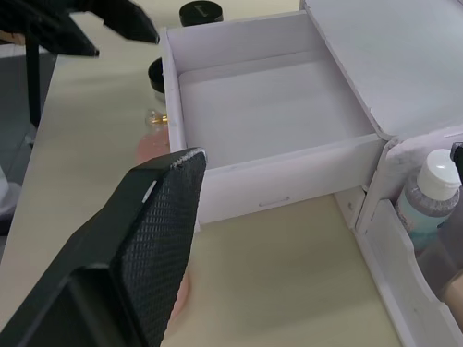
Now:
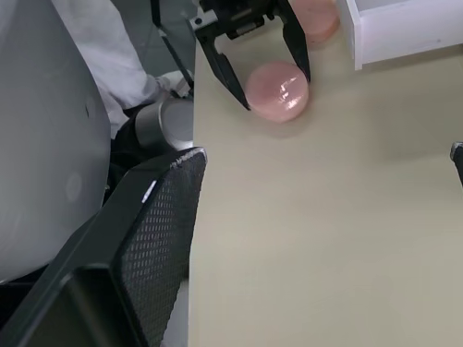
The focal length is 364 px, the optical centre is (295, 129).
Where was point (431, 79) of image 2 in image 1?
[297, 225]
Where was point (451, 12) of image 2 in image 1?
[297, 173]
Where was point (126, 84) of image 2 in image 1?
out of view
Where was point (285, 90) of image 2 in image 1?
hidden
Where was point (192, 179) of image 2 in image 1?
on the gripper
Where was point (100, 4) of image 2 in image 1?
out of view
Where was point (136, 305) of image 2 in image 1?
on the gripper
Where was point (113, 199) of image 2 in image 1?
on the gripper
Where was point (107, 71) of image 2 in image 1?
out of view
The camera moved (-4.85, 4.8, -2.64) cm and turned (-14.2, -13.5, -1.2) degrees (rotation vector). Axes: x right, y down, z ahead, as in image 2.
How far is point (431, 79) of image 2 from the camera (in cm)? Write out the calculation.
Match in image 1: (297, 225)
Lens distortion: small
Corrected for the turn = (297, 225) rotated by (14.2, 13.5, 1.2) degrees = (382, 135)
Shift in y = 135 − 79 = 56 px
Pixels from centre = 135 − 129 = 6 px
Depth = (focal length × move down − pixels from centre × move ahead) ÷ shift = (364 × 4.8 − 6 × (-2.64)) ÷ 56 = (1747.2 − (-15.84)) ÷ 56 = 1763.04 ÷ 56 = 31.5 cm
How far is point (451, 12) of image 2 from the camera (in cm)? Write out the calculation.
Match in image 1: (297, 173)
Lens distortion: small
Corrected for the turn = (297, 173) rotated by (14.2, 13.5, 1.2) degrees = (385, 83)
Shift in y = 83 − 12 = 71 px
Pixels from centre = 83 − 129 = -46 px
Depth = (focal length × move down − pixels from centre × move ahead) ÷ shift = (364 × 4.8 − (-46) × (-2.64)) ÷ 71 = (1747.2 − 121.44) ÷ 71 = 1625.76 ÷ 71 = 22.9 cm
